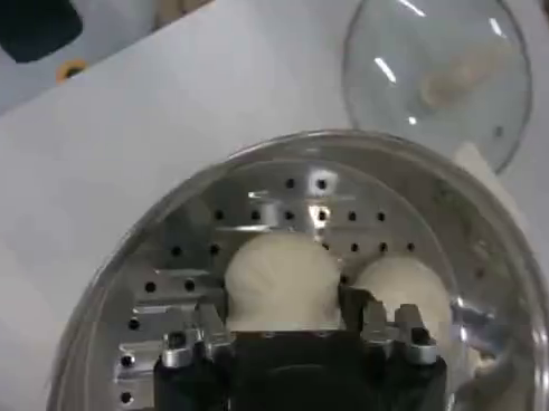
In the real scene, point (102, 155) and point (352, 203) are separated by 25.0 cm, point to point.
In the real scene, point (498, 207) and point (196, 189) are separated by 17.4 cm, point to point.
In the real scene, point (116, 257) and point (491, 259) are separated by 23.6 cm, point to point.
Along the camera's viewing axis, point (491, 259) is 24.9 cm out.
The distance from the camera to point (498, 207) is 21.5 cm.
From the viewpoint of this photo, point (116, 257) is 16.0 cm away.
